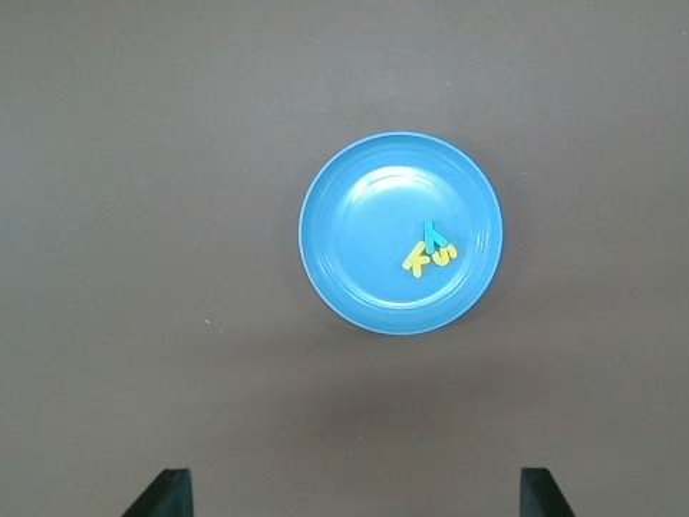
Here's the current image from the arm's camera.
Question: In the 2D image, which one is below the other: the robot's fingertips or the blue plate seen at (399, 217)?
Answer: the robot's fingertips

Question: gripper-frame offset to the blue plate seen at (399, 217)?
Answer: right: 1.6 centimeters, up: 8.0 centimeters, forward: 40.1 centimeters

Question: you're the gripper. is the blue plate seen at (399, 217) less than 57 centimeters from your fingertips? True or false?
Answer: true

